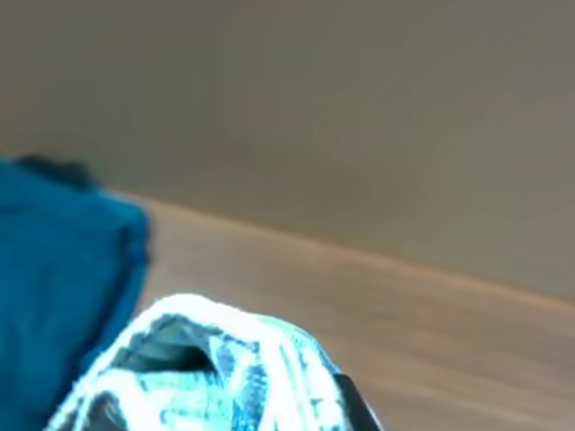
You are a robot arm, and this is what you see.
Depth to the spot at pixel <2, 222>, please.
24.4 inches

Find the distance between the spot at pixel <366, 131> and the camera.
21.2 inches

Say the depth of the spot at pixel <378, 221>.
24.5 inches

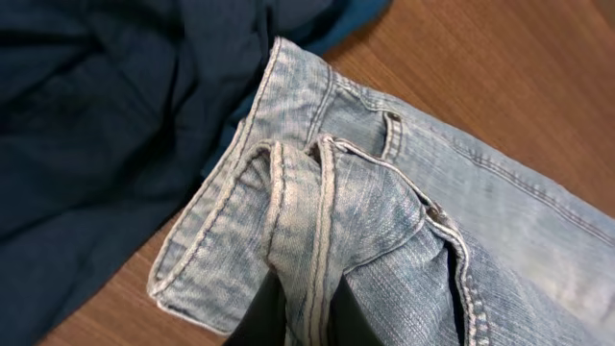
Depth to the spot at pixel <525, 217>, please.
9.5 inches

Find the distance between the spot at pixel <349, 312> and the camera.
2.6 inches

Say the depth of the spot at pixel <455, 162>.
8.8 inches

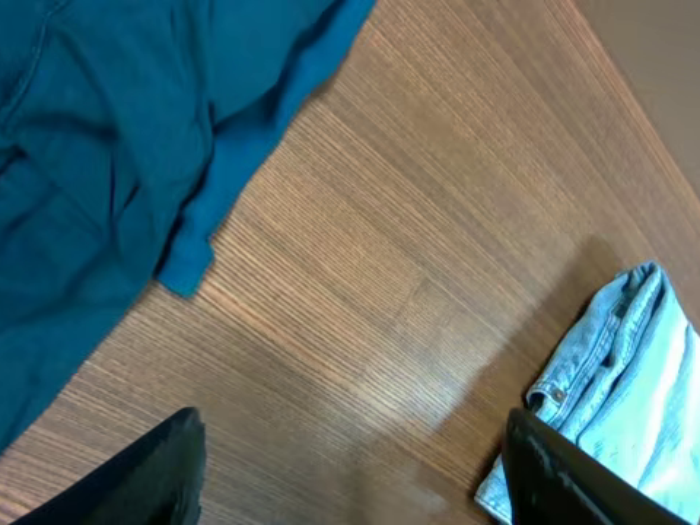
Depth to the spot at pixel <352, 242>, please.
11.7 inches

Find the distance between the spot at pixel <83, 127> and the camera.
7.7 inches

Say the depth of the spot at pixel <445, 104>.
13.1 inches

